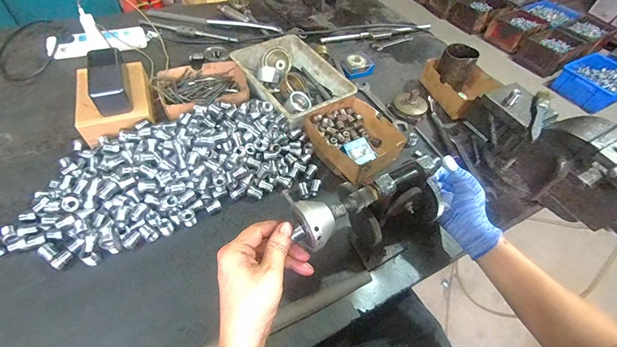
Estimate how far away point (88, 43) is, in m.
0.70
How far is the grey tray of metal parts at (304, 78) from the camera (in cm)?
65.8
